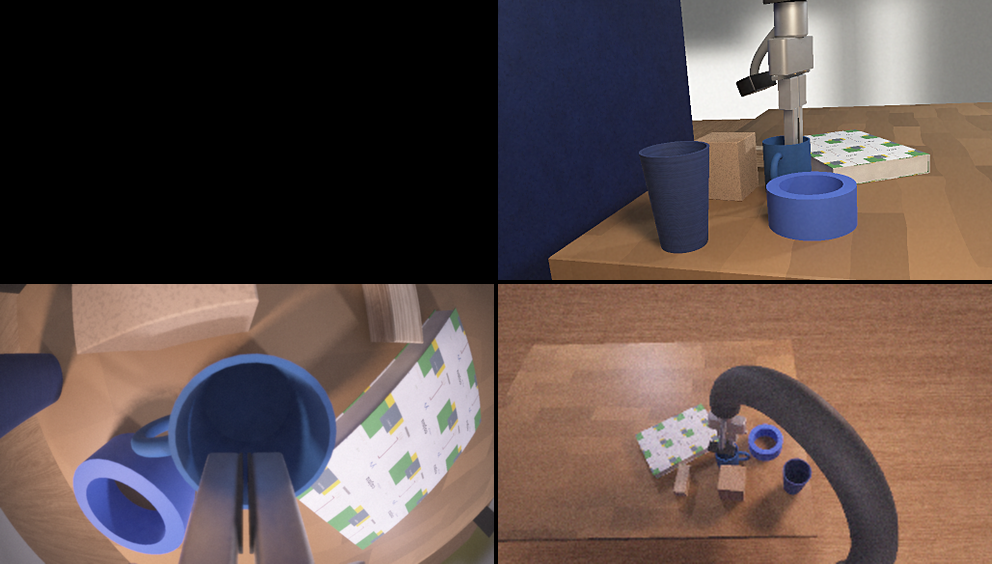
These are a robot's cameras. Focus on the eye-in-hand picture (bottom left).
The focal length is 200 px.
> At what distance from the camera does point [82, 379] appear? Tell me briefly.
Depth: 137 mm.
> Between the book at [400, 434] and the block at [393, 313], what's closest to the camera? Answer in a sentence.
The block is closest.
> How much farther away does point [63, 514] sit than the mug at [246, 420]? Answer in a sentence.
That's about 926 mm.
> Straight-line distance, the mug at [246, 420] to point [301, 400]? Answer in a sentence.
They're about 51 mm apart.
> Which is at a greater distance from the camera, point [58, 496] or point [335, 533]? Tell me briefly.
Point [58, 496].
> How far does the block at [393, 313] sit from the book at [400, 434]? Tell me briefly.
About 95 mm, straight-line.
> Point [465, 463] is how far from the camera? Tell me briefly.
About 193 mm.
